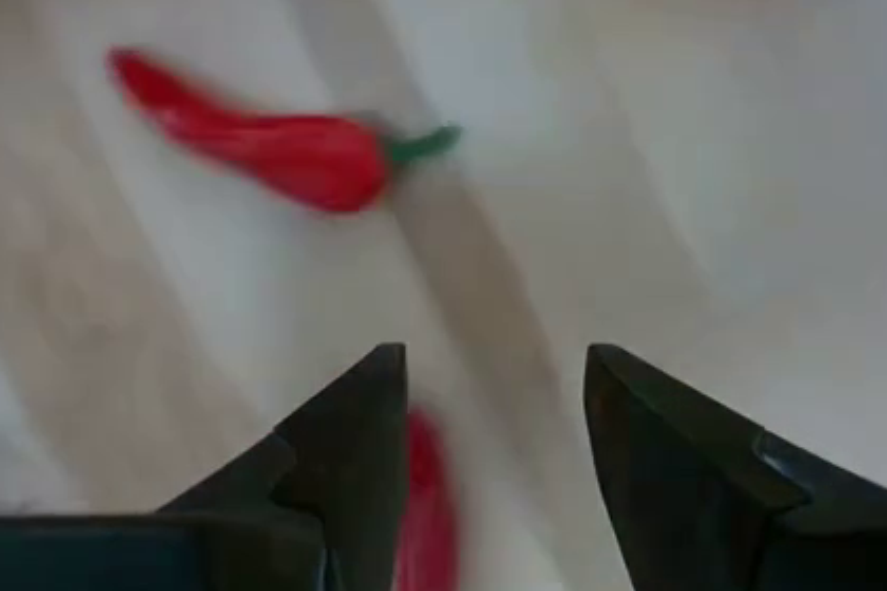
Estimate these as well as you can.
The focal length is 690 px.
For alignment with the small red chili at column 315, row 157, the direction of travel is left.
For pointing at the small red chili at column 315, row 157, the required shift in the wrist image is up.
The range from the camera to the small red chili at column 315, row 157 is 110 millimeters.
